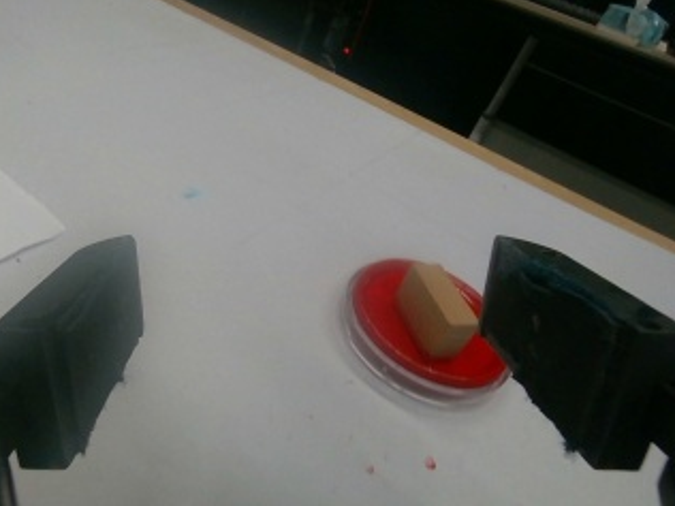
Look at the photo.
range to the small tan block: 7 inches.
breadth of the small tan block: 1 inch.
